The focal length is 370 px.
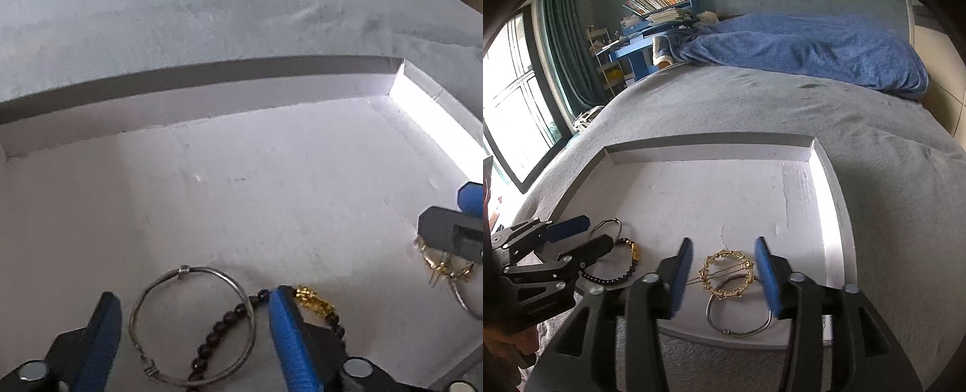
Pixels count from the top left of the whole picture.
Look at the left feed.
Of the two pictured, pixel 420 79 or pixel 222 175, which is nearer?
pixel 222 175

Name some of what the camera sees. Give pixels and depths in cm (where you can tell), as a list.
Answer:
- silver bangle (192, 330)
- shallow white tray (174, 106): 20.5 cm

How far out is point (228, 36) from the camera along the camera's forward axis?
325 millimetres

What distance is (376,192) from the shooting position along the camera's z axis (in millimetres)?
199

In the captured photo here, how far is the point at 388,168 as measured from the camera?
0.21 meters

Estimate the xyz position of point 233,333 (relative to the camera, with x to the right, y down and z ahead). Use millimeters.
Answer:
(-2, 52, 132)

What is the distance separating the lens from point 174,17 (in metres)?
0.35

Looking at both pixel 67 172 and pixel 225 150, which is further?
pixel 225 150

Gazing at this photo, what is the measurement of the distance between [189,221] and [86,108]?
3.34 inches

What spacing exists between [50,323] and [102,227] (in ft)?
0.17

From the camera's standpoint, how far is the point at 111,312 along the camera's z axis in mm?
97

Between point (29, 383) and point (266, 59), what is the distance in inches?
8.03

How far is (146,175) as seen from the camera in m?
0.18

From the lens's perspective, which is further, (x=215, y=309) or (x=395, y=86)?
(x=395, y=86)

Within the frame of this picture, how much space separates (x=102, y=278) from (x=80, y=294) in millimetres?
12

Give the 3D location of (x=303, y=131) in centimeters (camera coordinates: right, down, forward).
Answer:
(3.9, -4.0, 22.5)

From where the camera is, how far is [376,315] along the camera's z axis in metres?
0.15

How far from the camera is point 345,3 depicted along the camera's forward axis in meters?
0.49
